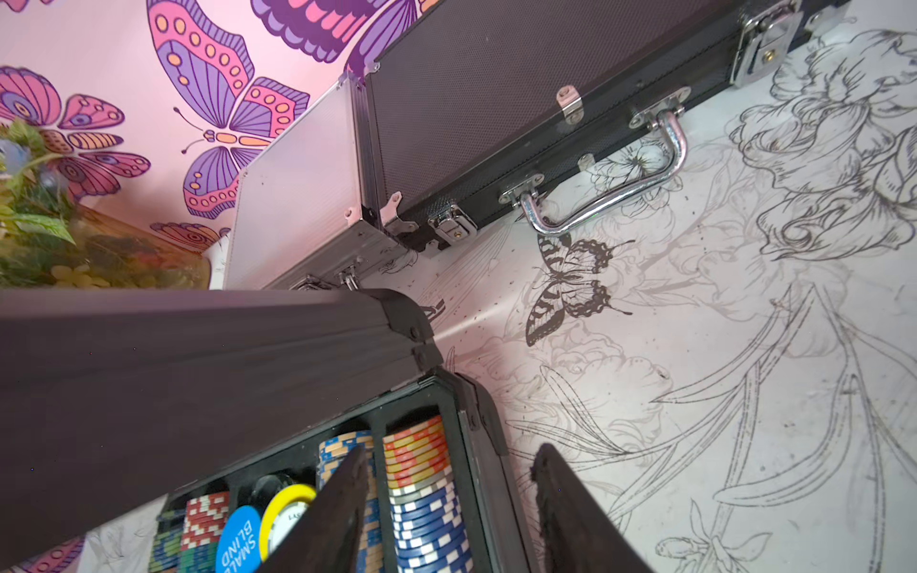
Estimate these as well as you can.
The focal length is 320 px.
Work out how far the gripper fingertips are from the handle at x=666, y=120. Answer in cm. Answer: 22.0 centimeters
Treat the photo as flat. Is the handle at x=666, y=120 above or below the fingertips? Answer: above
